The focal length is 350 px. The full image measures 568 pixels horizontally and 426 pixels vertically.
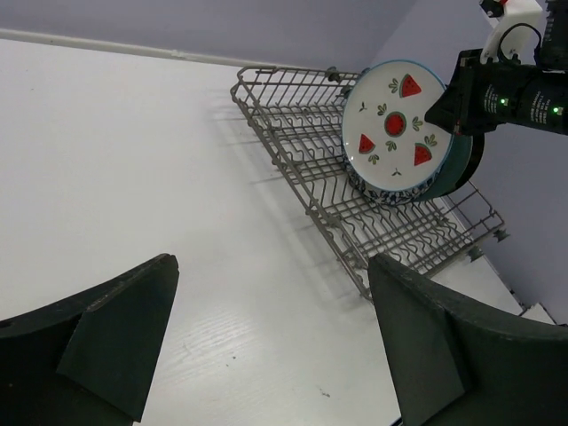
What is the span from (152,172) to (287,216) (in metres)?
0.212

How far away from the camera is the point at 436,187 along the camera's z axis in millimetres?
586

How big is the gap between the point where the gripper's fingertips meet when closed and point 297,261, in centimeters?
37.4

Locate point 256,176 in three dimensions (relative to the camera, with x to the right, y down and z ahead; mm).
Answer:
(-49, -70, 580)

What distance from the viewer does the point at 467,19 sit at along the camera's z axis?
77.2 centimetres

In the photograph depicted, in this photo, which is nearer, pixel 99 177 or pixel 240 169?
pixel 99 177

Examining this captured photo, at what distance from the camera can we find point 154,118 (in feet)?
1.777

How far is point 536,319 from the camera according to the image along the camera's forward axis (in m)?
0.712

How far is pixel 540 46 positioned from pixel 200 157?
17.34 inches

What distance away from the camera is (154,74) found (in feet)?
1.976

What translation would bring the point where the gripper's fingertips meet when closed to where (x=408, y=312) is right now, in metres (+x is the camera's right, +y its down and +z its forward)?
(0.042, 0.011, -0.048)

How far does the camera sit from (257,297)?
17.96 inches

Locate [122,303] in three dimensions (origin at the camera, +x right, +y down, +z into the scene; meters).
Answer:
(-0.047, 0.024, 0.099)

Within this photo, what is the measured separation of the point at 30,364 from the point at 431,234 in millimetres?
730

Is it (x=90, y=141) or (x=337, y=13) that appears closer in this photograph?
(x=90, y=141)

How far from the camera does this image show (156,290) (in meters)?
0.124

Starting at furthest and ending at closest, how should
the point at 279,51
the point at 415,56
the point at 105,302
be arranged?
the point at 415,56 → the point at 279,51 → the point at 105,302

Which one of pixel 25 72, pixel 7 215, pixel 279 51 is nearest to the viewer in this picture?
pixel 7 215

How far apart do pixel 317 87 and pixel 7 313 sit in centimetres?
72.2

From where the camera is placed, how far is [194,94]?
621 millimetres

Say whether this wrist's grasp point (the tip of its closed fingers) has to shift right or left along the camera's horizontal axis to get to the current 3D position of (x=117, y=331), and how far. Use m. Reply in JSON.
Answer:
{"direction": "left", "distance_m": 0.041}

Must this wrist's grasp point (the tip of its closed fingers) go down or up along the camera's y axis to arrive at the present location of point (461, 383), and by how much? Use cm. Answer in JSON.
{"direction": "down", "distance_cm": 1.8}

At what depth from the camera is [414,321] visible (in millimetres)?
97

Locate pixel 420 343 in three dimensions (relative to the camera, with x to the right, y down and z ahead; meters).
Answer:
(0.036, 0.034, 0.093)

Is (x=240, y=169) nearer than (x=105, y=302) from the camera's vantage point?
No

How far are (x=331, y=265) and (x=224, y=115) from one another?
1.075ft

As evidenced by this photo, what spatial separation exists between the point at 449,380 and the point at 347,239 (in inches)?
19.09
